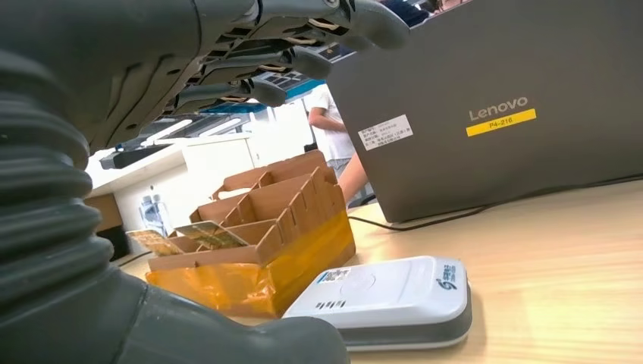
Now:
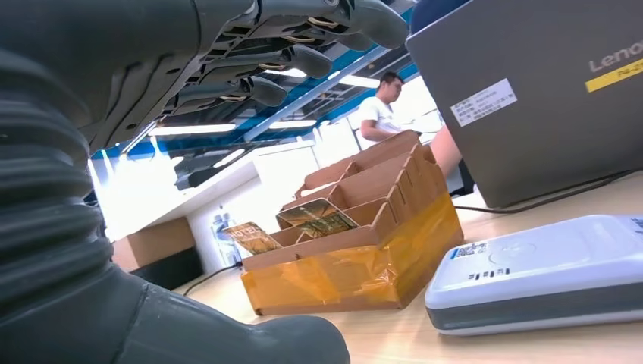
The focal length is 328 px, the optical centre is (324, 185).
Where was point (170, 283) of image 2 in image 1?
hidden
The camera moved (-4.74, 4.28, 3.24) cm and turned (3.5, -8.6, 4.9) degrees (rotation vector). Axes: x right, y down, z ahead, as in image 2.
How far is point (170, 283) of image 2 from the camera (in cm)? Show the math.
Match in image 1: hidden, so can't triangulate
Depth by eye ≈ 111.7 cm
